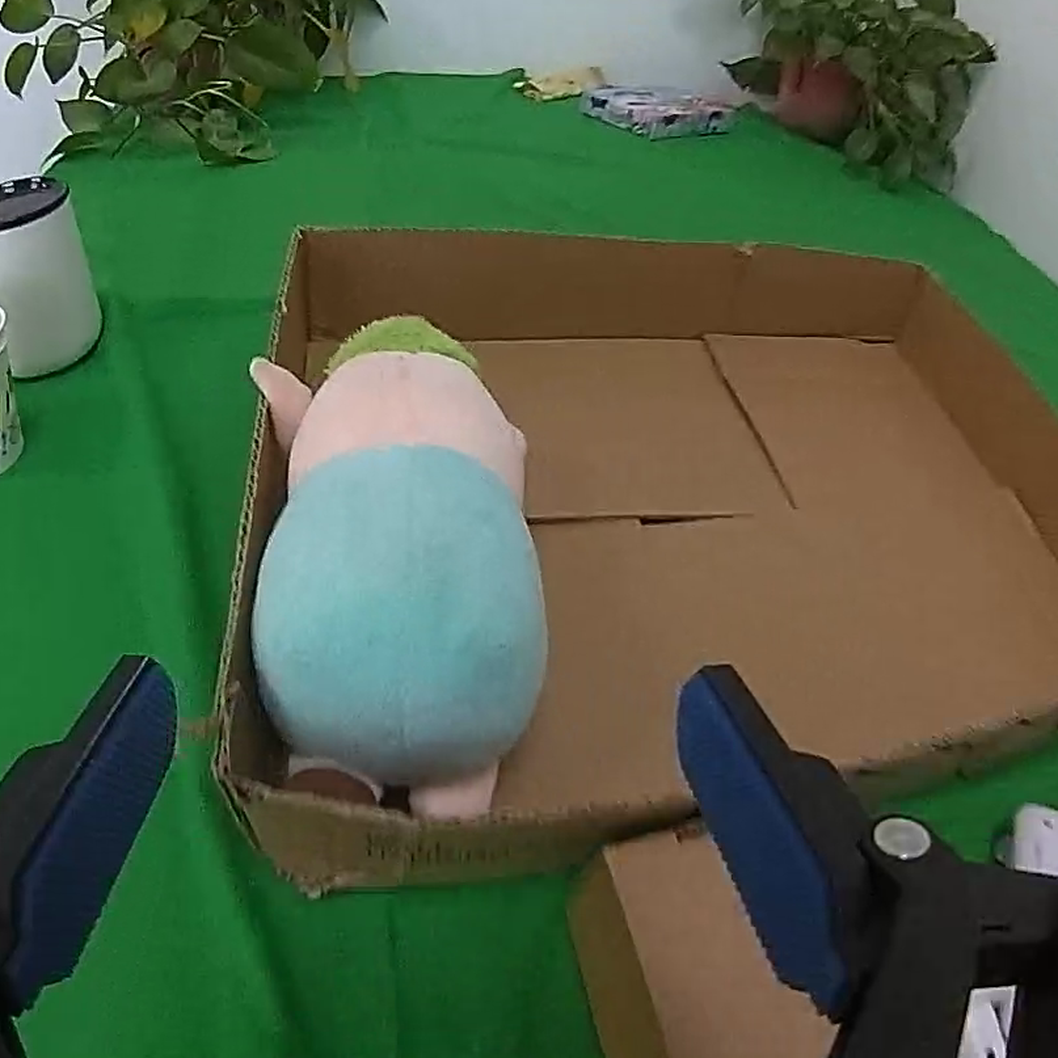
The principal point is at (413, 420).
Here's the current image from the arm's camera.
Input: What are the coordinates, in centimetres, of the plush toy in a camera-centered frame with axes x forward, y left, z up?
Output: (21.6, 0.6, -5.1)
